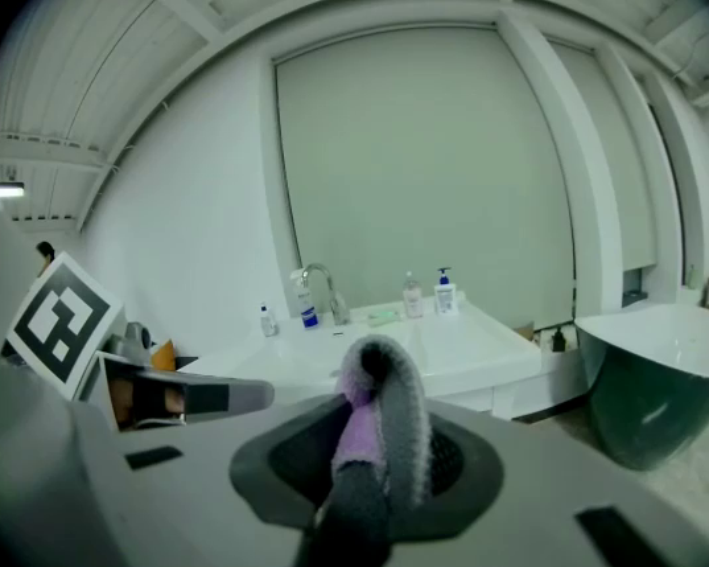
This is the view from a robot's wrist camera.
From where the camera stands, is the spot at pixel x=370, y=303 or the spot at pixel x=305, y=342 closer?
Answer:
The spot at pixel x=305, y=342
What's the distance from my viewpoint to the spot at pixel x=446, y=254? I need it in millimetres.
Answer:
919 millimetres
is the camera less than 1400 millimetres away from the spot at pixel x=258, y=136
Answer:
Yes
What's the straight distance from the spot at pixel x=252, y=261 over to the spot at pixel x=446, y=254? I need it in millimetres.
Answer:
942 millimetres
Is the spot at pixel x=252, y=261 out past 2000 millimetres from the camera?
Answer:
No
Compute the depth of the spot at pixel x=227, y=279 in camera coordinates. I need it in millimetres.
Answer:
961 millimetres
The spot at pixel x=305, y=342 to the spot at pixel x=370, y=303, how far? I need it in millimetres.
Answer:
429 millimetres
